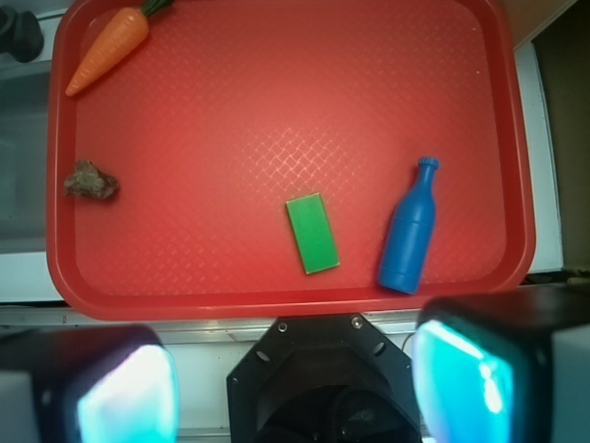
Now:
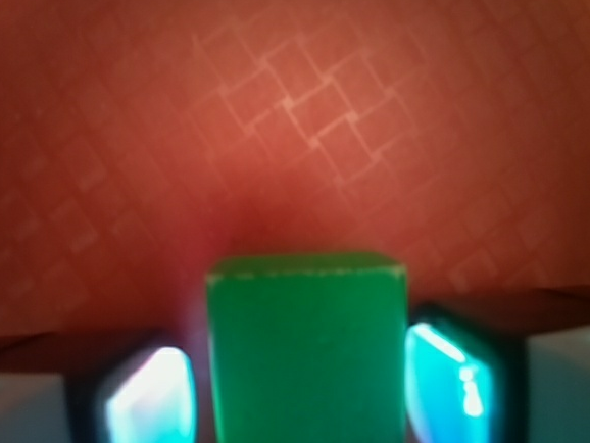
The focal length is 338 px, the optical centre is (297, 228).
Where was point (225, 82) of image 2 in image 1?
[283, 172]
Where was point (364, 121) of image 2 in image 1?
[313, 173]
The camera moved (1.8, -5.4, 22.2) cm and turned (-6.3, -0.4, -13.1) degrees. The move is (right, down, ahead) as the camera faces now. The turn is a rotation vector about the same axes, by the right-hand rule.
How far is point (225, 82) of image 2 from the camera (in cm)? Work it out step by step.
Match in image 1: (283, 172)
Lens distortion: small
Corrected for the turn = (283, 172) rotated by (6.3, 0.4, 13.1) degrees = (303, 132)
Parallax in x = 303 − 225 = 78 px
Pixels from centre = 303 − 297 = 6 px
Depth = (focal length × move right − pixels from centre × move ahead) / parallax = (338 × 1.8 − 6 × 22.2) / 78 = (608.4 − 133.2) / 78 = 475.2 / 78 = 6.1 cm
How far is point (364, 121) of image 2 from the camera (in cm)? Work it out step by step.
Match in image 1: (313, 173)
Lens distortion: small
Corrected for the turn = (313, 173) rotated by (6.3, 0.4, 13.1) degrees = (332, 140)
Parallax in x = 332 − 364 = -32 px
Pixels from centre = 332 − 297 = 35 px
Depth = (focal length × move right − pixels from centre × move ahead) / parallax = (338 × 1.8 − 35 × 22.2) / (-32) = (608.4 − 777) / (-32) = -168.6 / (-32) = 5.3 cm
